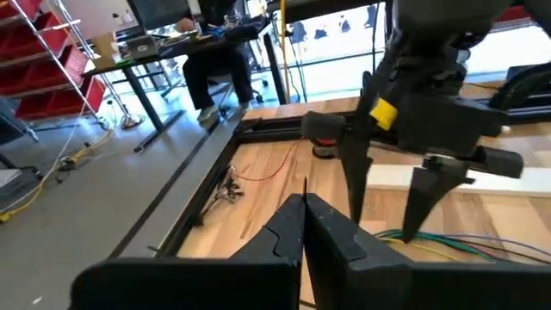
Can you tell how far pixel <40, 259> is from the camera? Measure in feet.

6.0

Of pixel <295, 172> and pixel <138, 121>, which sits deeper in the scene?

pixel <138, 121>

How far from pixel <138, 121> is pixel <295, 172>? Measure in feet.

11.0

